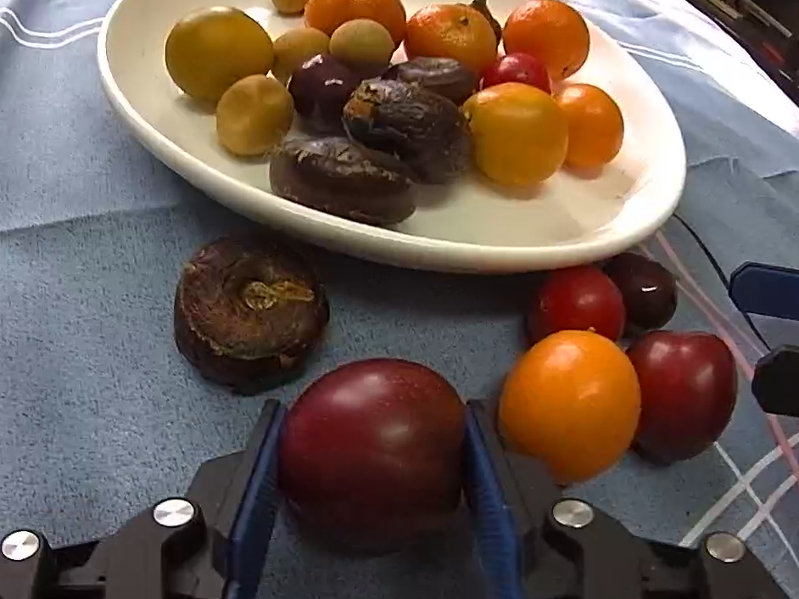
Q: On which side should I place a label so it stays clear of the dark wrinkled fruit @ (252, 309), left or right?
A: Right
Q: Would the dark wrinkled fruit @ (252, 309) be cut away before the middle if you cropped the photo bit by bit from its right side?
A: No
